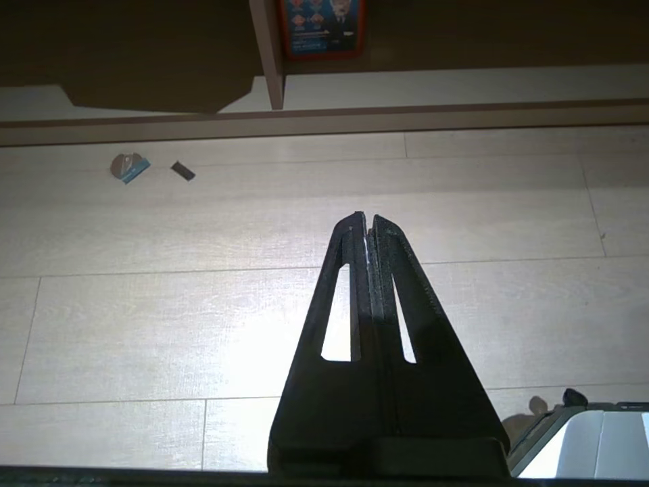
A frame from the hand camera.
1. Point [449, 145] closer than 120 cm to the lens?
yep
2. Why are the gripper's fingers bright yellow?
They aren't yellow; they're black.
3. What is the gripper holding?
The gripper isn't holding anything.
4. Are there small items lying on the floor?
Yes, near the shelf.
5. Out of point [167, 226] and point [610, 413], which is closer in?
point [610, 413]
6. Less than 200 cm between the lens and the spot at pixel [503, 84]?
yep
